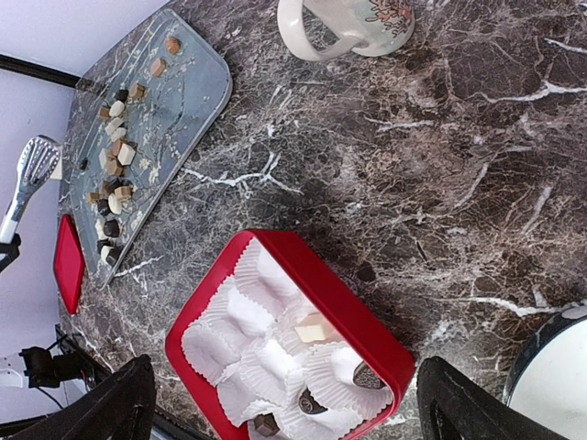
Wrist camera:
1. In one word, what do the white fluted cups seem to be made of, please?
Paper
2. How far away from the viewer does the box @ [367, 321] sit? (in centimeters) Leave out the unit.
22.6
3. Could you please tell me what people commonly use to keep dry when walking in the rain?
An umbrella or raincoat
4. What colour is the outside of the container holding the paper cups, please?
The container is red.
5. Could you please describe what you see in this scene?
A dark, marbled surface with pale veins holds a box lined with white paper cups, a few of which contain small pieces that look like chocolates. A tray with many small brown, black and cream pieces sits to the upper left, and part of a mug is visible at the top. Dark gripper fingers appear along the bottom edge.
